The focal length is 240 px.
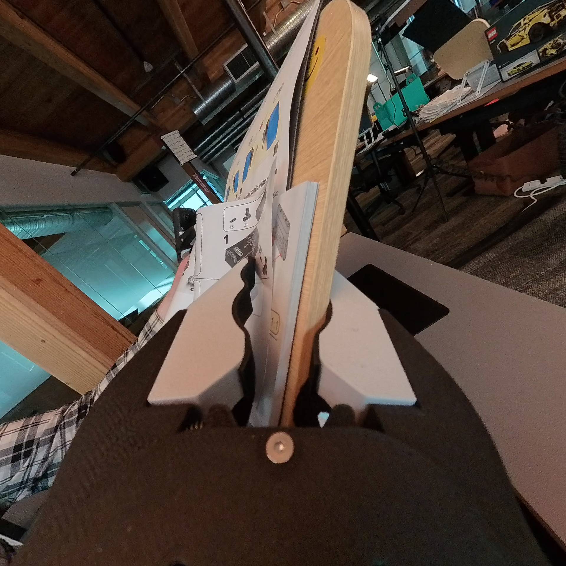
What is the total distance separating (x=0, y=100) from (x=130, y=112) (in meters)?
1.385

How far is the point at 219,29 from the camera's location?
12.719 feet

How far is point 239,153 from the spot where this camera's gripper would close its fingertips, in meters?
0.166

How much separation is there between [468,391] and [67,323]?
0.995 metres

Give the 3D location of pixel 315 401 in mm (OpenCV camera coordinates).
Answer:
(13, 49, 98)

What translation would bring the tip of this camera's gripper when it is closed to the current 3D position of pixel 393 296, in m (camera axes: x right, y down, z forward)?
(0.192, 0.038, 0.261)

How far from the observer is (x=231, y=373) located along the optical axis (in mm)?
68

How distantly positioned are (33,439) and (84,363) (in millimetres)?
438

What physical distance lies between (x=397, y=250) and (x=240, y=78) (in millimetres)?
4768

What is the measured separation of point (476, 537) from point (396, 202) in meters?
2.761

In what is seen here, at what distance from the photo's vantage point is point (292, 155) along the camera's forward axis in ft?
0.375

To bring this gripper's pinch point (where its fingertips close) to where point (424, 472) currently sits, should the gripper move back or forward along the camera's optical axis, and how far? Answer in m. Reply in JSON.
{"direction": "back", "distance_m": 0.106}

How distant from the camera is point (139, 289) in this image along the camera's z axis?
3686 mm

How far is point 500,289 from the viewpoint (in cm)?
29.9

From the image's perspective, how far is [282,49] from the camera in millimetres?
4006

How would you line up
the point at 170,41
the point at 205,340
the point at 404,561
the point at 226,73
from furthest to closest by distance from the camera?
the point at 226,73
the point at 170,41
the point at 205,340
the point at 404,561

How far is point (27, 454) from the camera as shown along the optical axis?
380mm

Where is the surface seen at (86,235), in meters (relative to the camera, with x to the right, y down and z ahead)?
(-2.789, -0.666, 3.366)

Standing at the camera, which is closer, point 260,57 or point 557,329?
point 557,329

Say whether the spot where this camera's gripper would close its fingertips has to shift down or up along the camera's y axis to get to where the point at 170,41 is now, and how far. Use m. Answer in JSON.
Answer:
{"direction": "up", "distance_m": 3.468}

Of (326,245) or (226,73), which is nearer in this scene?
(326,245)

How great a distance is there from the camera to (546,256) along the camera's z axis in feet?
3.614

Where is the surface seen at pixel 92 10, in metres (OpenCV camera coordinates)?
(-1.968, -2.818, 2.453)

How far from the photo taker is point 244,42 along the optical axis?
167.44 inches

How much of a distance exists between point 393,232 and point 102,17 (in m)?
3.850

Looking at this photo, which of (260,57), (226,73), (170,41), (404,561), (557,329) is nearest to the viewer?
(404,561)
